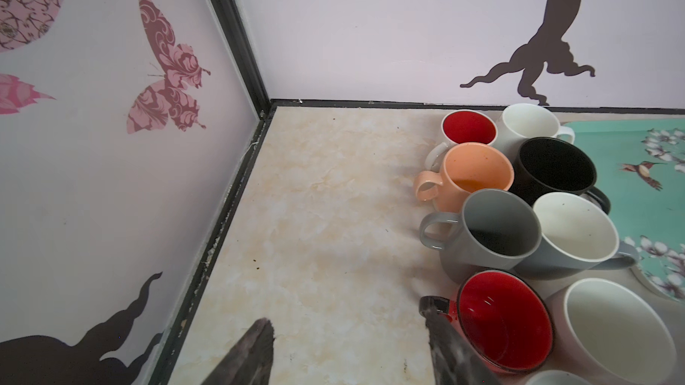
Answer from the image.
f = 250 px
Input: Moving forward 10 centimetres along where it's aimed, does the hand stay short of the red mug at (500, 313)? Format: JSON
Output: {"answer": true}
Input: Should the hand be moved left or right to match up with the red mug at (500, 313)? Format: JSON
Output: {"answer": "right"}
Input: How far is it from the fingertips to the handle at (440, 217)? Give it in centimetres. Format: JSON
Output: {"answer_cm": 22.6}
